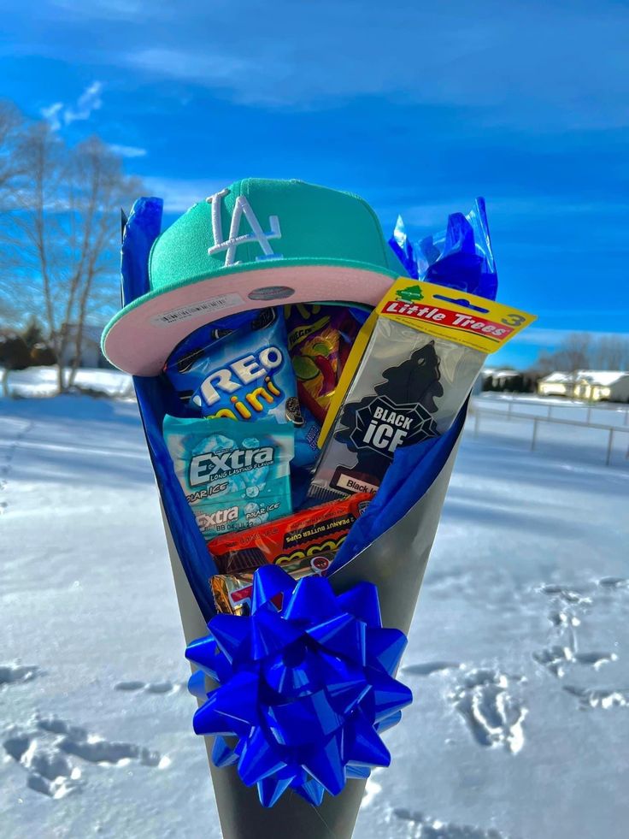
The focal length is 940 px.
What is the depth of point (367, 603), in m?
0.65
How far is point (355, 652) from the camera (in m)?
0.62
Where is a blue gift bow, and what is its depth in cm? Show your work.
Location: (300, 685)
Edges: (274, 803), (319, 577)
Apparent size = √((319 − 274)² + (803 − 577)²) = 230 px
Actual size ≈ 15.1 cm
Depth = focal length × actual size / apparent size = 940 × 15.1 / 230 = 61.7 cm
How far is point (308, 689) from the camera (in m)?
0.61
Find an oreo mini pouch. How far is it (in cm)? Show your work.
Location: (242, 375)
Edges: (189, 335), (317, 433)
Apparent size = √((317 − 189)² + (433 − 335)²) = 161 px
Actual size ≈ 11.9 cm
Depth = focal length × actual size / apparent size = 940 × 11.9 / 161 = 69.5 cm
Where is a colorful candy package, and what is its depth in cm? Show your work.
Location: (290, 537)
Edges: (214, 561), (372, 498)
Apparent size = √((372 − 214)² + (561 − 498)²) = 170 px
Actual size ≈ 12.3 cm
Depth = focal length × actual size / apparent size = 940 × 12.3 / 170 = 68.0 cm
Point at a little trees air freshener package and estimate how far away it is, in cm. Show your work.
Location: (406, 381)
Edges: (310, 497), (474, 295)
Apparent size = √((474 − 310)² + (497 − 295)²) = 260 px
Actual size ≈ 18.9 cm
Depth = focal length × actual size / apparent size = 940 × 18.9 / 260 = 68.3 cm
